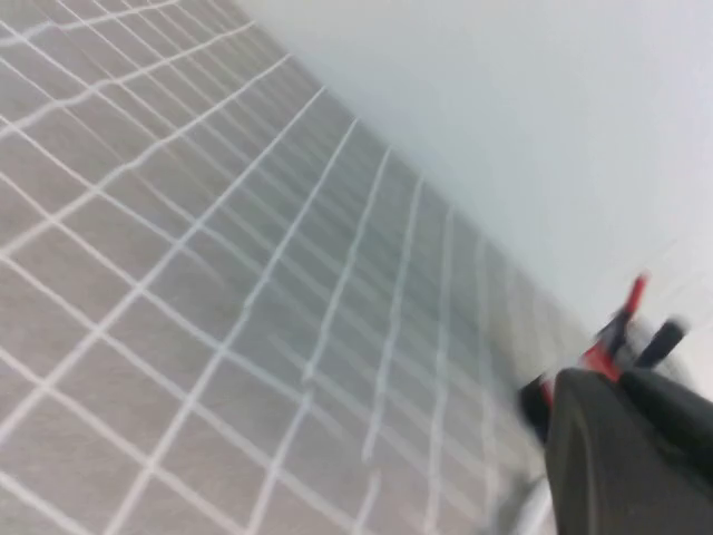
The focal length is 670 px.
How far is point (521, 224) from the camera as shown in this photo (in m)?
0.783

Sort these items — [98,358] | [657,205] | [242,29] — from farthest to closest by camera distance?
[657,205], [242,29], [98,358]

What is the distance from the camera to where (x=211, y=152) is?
1.494 feet

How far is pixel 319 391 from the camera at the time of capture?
0.361 meters

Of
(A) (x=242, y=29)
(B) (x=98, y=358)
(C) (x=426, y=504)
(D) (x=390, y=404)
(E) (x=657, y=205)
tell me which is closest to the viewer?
(B) (x=98, y=358)

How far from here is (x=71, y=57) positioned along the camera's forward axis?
416 millimetres

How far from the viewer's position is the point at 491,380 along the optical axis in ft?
1.731

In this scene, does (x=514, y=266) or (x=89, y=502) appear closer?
(x=89, y=502)

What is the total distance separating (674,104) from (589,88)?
8.7cm

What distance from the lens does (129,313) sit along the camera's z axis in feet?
0.997

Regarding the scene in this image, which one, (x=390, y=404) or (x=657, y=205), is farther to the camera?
(x=657, y=205)

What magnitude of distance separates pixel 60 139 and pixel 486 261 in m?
0.470

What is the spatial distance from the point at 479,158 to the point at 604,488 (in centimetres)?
71.3

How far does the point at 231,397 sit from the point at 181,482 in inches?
2.18

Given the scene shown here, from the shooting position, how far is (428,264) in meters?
0.596

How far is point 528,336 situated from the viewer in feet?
2.131

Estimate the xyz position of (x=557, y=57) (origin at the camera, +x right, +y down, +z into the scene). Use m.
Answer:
(0.211, -0.223, 0.692)

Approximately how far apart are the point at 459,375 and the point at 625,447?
1.367ft

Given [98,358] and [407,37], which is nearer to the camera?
[98,358]

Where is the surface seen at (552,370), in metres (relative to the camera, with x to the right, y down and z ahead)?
(0.189, 0.088, 0.632)

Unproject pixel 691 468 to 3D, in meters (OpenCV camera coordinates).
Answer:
(0.039, 0.022, 0.079)

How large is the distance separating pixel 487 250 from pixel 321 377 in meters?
0.420

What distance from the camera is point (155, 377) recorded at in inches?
11.39
